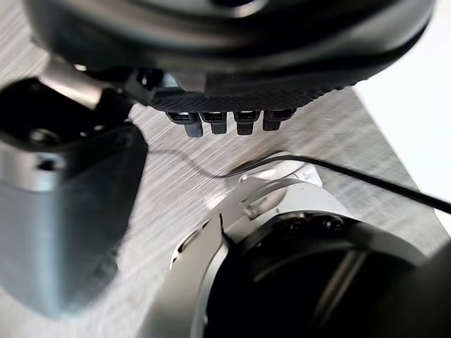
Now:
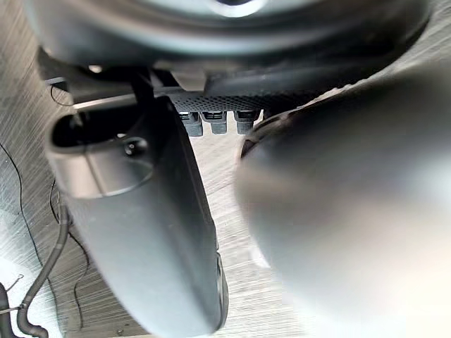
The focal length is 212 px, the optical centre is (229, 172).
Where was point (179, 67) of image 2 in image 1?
on the gripper
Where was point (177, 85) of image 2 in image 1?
on the gripper
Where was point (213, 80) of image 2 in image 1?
on the gripper
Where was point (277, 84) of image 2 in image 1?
on the gripper
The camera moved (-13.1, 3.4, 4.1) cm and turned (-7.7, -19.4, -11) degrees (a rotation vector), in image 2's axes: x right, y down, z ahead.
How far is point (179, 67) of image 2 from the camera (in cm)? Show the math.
In image 1: it moves with the camera, so can't triangulate
Depth ≈ 5.5 cm
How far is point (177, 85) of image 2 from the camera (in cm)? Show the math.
In image 1: it moves with the camera, so can't triangulate
Depth ≈ 7.2 cm
